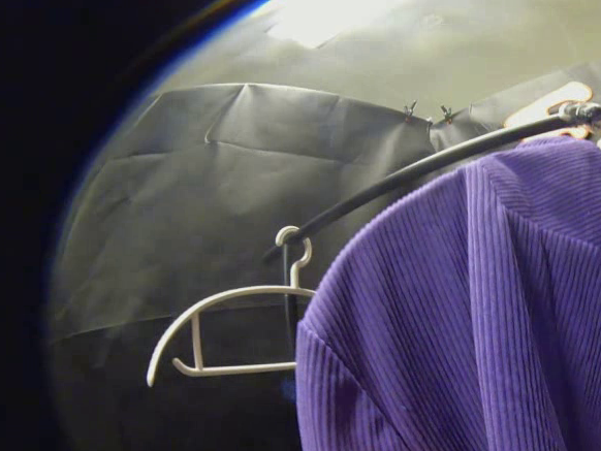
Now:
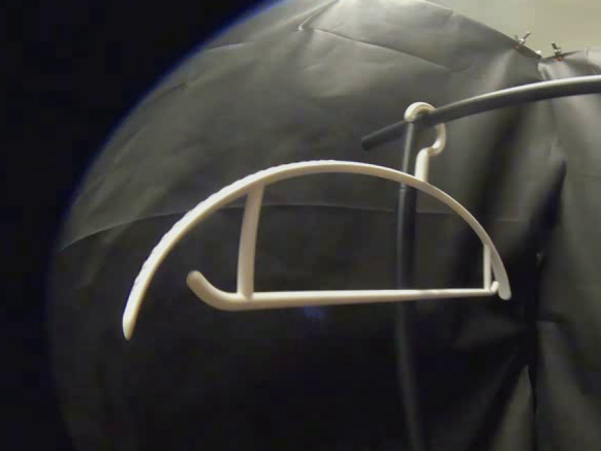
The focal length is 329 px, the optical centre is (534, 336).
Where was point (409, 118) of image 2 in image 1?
[280, 241]
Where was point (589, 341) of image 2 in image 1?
hidden
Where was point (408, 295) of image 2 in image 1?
[292, 366]
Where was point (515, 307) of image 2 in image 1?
hidden
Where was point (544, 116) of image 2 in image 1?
hidden
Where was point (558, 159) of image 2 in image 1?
hidden
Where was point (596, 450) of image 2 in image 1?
out of view
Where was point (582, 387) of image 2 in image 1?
hidden
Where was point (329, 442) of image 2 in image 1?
out of view
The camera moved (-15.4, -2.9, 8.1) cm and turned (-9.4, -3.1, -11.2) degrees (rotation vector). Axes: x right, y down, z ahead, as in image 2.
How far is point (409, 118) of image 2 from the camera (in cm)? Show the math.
Match in image 1: (280, 241)
Lens distortion: too large to triangulate
Depth by eye: about 20.3 cm
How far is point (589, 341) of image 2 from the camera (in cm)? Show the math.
Match in image 1: hidden, so can't triangulate
Depth by eye: about 68.5 cm
